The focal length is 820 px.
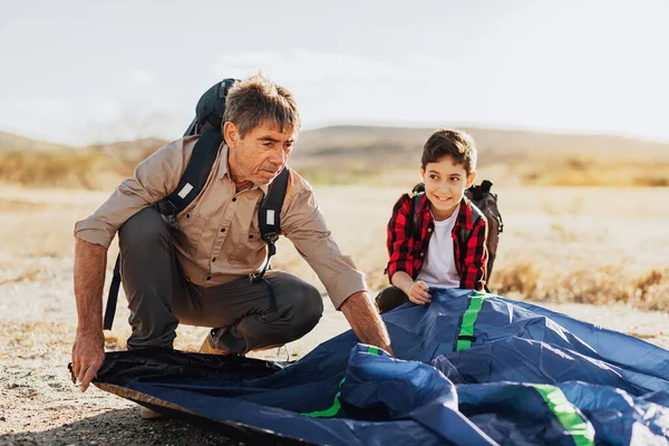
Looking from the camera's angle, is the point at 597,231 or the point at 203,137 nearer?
the point at 203,137

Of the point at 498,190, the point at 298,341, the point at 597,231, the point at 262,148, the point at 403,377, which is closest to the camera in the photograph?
the point at 403,377

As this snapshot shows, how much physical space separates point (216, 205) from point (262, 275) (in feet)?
1.73

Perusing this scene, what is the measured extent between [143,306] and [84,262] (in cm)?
40

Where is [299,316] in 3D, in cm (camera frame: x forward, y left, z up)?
(420, 18, -48)

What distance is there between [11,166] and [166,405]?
919 inches

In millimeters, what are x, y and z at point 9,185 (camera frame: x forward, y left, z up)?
(22766, 9063, 1042)

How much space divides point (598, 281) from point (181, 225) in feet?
15.8

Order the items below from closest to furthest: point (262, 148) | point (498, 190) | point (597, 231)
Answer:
point (262, 148), point (597, 231), point (498, 190)

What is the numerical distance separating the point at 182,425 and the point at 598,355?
1923mm

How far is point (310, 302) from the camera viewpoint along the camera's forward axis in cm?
420

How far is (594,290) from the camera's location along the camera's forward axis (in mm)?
7438

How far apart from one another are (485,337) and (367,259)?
5.37 metres

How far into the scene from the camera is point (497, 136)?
5634cm

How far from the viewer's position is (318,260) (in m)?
3.88

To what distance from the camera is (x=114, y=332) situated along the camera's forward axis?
563cm

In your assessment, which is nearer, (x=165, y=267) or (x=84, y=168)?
(x=165, y=267)

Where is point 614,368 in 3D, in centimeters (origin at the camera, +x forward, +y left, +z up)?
(354, -122, -63)

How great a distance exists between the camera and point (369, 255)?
9.45m

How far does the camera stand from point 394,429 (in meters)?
2.79

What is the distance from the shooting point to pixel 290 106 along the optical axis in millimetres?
3688

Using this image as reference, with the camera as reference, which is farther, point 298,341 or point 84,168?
point 84,168

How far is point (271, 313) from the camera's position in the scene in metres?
4.19
